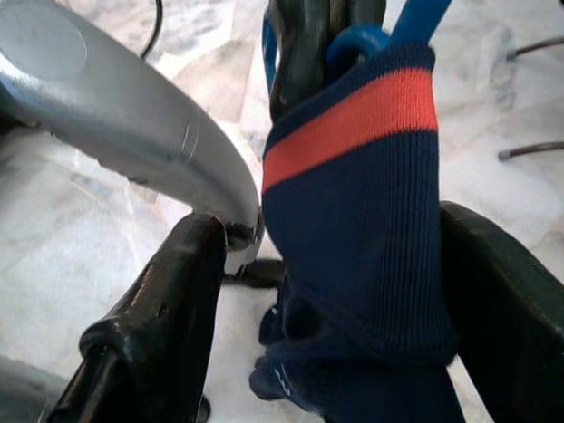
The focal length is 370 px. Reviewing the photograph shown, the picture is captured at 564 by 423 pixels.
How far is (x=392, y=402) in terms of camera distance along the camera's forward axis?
7.5 centimetres

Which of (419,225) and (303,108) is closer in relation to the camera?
(419,225)

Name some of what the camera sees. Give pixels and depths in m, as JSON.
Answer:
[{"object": "navy shirt", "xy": [364, 257], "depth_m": 0.076}]

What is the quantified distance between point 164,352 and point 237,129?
38.20 inches

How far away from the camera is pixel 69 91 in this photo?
0.235 meters

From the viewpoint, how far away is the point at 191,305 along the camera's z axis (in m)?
0.067

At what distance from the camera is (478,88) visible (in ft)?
3.436

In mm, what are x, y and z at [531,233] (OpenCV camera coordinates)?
(594, 52, 861)

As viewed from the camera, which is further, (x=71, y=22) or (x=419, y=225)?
(x=71, y=22)

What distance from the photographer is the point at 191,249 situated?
0.249 feet

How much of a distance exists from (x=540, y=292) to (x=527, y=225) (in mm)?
972

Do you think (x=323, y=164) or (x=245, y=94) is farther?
(x=245, y=94)

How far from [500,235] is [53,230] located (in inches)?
39.54

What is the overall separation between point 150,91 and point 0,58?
89 mm

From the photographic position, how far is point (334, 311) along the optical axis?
0.085 m

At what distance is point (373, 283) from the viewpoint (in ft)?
0.240

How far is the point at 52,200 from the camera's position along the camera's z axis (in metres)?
0.910

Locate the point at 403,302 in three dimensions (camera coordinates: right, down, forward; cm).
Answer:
(2.3, 1.8, 7.0)
